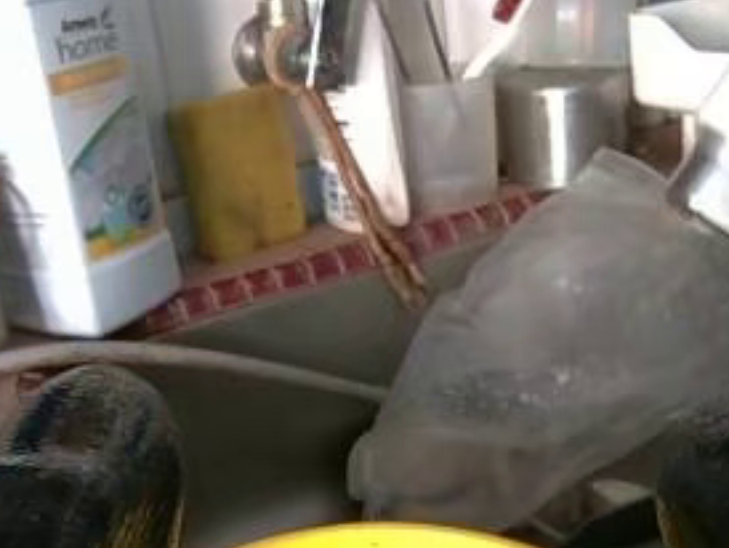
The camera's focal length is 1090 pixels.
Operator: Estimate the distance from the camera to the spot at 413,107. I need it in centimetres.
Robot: 63.2 centimeters.
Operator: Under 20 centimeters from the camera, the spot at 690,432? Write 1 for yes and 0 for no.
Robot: 1
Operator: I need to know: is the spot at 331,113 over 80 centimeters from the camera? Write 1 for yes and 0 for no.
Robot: 0
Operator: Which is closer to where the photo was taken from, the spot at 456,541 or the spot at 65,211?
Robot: The spot at 456,541.
